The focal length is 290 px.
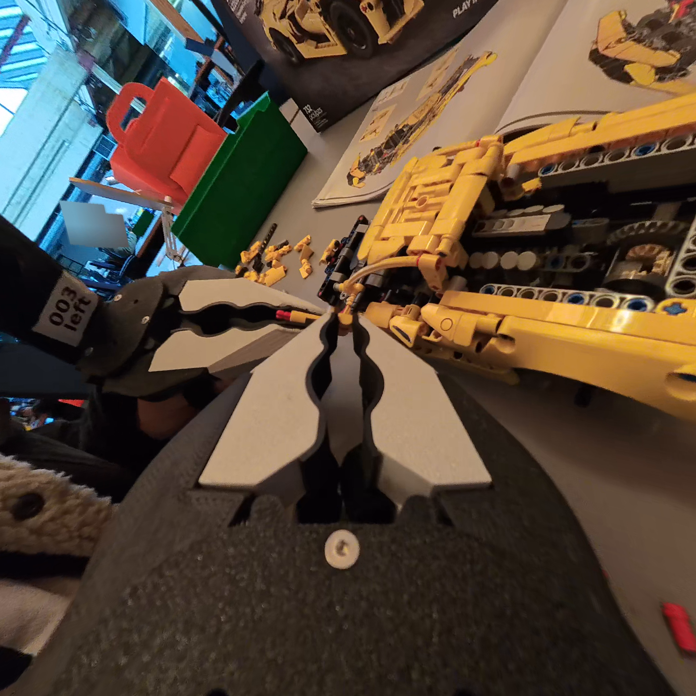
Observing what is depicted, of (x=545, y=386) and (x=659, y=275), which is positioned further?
(x=545, y=386)

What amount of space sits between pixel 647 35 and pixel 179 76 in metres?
6.642

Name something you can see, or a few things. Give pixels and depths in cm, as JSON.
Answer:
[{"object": "green bin", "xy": [241, 188], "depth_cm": 50.1}, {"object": "orange bag", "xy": [158, 139], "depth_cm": 86.0}]

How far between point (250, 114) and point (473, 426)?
71.8 centimetres

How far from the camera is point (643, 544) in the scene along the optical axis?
3.91 inches

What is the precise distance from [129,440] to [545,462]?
12.50 inches

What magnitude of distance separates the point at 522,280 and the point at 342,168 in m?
0.335

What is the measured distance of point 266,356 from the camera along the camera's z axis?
15.3 cm

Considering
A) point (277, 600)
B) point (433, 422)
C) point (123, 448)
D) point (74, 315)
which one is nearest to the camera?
point (277, 600)

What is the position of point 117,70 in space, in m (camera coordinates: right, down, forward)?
(-3.769, -4.553, 4.785)

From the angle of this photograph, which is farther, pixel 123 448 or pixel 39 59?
pixel 39 59

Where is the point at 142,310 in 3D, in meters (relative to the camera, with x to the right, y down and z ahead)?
(-0.130, -0.024, 0.185)

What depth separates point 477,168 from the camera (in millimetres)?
130

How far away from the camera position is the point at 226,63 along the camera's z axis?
2714mm

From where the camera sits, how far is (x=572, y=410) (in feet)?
0.417

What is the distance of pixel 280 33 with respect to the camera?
1.342 ft

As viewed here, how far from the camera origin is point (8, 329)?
14.9cm

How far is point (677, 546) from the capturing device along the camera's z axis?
9.4 cm
